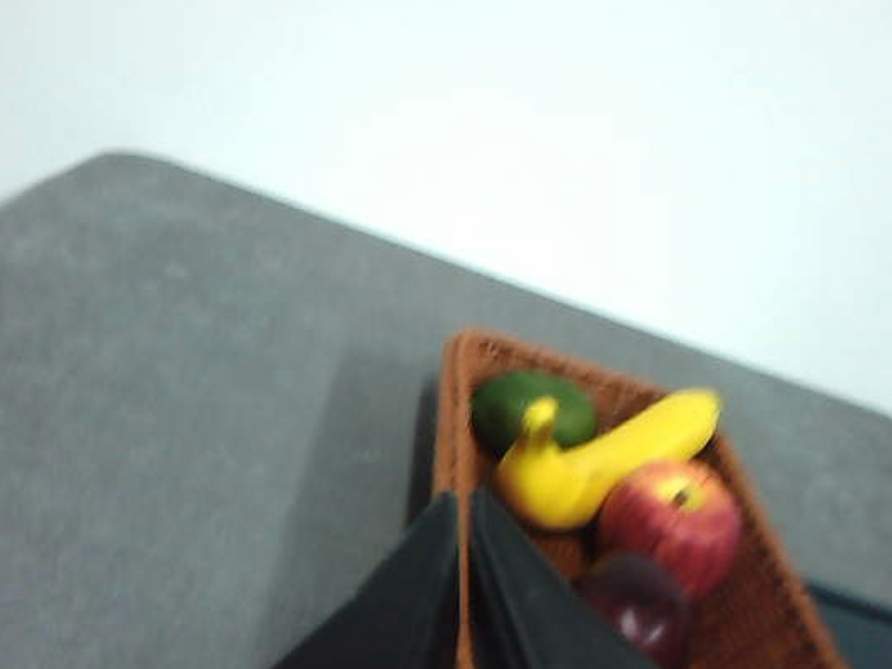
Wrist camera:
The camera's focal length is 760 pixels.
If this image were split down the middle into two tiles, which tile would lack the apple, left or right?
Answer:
left
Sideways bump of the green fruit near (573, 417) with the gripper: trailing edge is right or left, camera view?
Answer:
left
